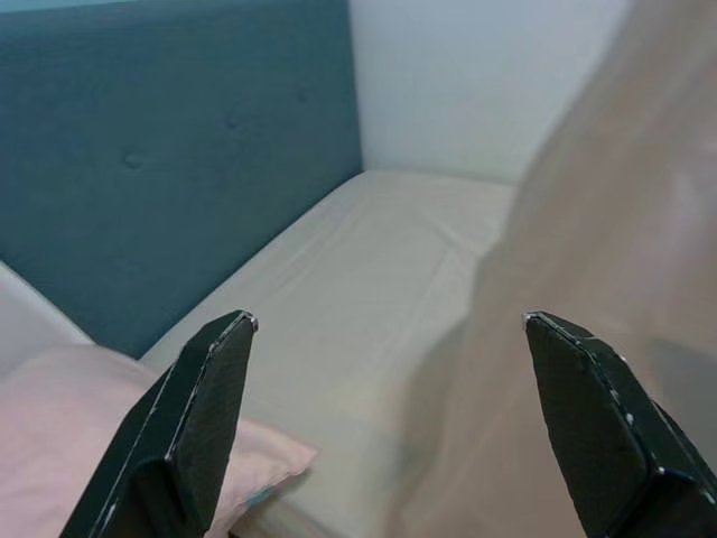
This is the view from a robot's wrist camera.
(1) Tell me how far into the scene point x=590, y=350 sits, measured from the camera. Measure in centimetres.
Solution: 8.7
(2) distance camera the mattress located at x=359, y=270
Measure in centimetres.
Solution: 85.6
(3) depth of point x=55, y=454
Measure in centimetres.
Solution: 39.9
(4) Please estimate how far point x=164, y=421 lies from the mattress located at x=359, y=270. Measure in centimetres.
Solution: 78.6
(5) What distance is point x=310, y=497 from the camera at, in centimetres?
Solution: 50.5
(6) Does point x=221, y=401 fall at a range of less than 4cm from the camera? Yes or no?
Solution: no
